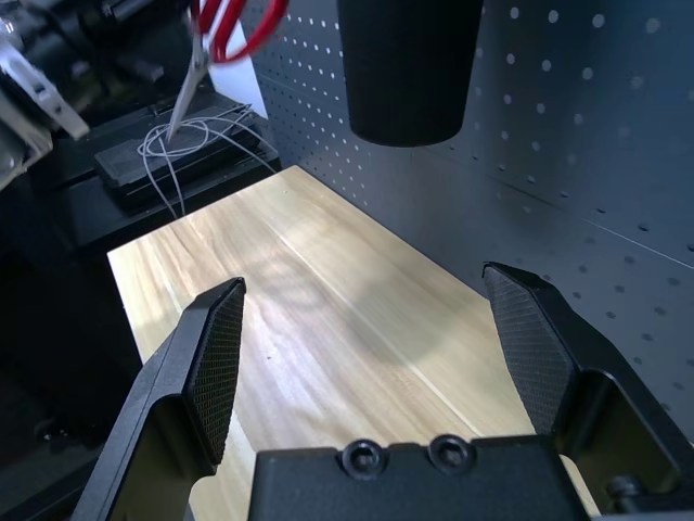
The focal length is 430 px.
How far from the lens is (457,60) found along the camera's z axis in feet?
0.610

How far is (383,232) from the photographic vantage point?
17.93 inches

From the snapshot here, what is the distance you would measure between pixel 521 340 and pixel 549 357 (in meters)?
0.015

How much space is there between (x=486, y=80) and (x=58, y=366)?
78.9 cm

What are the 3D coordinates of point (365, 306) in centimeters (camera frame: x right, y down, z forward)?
(2.2, 4.2, 38.3)

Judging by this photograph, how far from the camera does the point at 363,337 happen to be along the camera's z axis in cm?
35.9

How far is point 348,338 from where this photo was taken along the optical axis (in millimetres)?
360

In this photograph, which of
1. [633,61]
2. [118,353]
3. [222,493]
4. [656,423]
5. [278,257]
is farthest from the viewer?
[118,353]

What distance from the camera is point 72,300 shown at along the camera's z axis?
65.7cm

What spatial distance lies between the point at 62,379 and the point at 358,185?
645mm

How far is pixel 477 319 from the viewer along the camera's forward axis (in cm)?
35.6

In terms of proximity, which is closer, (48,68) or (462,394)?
(48,68)

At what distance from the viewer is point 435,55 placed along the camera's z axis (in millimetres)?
180

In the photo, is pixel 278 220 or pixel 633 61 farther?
pixel 278 220

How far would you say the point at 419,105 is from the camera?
0.192 meters

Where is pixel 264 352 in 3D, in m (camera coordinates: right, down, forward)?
(-0.066, 0.078, 0.362)

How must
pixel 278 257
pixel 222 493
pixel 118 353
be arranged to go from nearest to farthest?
pixel 222 493, pixel 278 257, pixel 118 353

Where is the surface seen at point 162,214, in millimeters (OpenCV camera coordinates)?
(-299, -76, 708)

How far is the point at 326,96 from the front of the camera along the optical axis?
1.418 feet

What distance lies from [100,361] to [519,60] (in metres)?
0.780

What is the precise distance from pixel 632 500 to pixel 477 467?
25 mm

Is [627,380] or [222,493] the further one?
[222,493]

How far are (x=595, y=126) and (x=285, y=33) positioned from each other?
33.8cm
